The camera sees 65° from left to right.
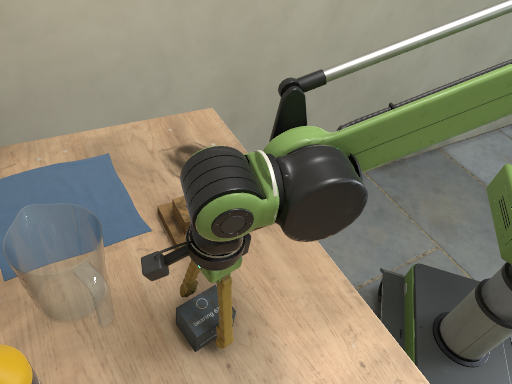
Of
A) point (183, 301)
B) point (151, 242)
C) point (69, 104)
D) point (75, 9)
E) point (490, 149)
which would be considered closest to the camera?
point (183, 301)

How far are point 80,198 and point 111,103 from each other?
56.0 centimetres

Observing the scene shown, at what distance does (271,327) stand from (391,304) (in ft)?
3.528

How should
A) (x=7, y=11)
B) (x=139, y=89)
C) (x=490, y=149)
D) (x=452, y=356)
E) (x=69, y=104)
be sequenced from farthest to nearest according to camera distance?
(x=490, y=149) → (x=452, y=356) → (x=139, y=89) → (x=69, y=104) → (x=7, y=11)

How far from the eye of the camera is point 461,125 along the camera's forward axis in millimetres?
481

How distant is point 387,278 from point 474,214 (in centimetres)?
93.8

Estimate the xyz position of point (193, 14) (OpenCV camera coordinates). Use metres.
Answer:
(-0.183, -0.521, 1.170)

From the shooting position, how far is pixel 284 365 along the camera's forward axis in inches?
23.52

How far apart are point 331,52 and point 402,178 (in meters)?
1.100

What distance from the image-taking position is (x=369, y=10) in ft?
4.955

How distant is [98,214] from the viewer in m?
0.742

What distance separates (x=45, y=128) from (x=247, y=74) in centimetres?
68.1

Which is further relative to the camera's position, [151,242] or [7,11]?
[7,11]

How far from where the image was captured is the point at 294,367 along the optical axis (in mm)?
598

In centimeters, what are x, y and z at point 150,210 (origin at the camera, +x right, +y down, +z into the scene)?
(-20.4, 3.6, 77.0)

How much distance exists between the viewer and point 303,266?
0.730 metres

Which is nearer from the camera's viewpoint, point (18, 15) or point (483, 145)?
point (18, 15)

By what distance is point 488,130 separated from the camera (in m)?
2.897

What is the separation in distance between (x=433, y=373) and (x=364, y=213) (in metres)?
0.946

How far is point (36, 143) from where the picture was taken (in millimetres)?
853

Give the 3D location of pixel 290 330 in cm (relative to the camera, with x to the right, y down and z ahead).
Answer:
(5.5, 22.2, 63.8)

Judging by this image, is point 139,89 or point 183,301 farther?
point 139,89

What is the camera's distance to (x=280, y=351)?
2.007 feet
